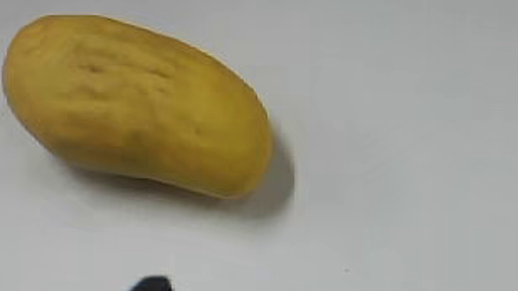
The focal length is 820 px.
Any idea how wide the orange-yellow mango seen at (138, 105) is?
A: 2.0 centimetres
B: 3.3 centimetres
C: 9.8 centimetres
D: 5.7 centimetres
=> D: 5.7 centimetres
Figure out the length of the orange-yellow mango seen at (138, 105).
A: 15.6 centimetres
B: 22.8 centimetres
C: 33.3 centimetres
D: 10.7 centimetres
=> D: 10.7 centimetres
For this image, determine the depth of the orange-yellow mango seen at (138, 105).
A: 94.0 centimetres
B: 53.8 centimetres
C: 30.8 centimetres
=> C: 30.8 centimetres
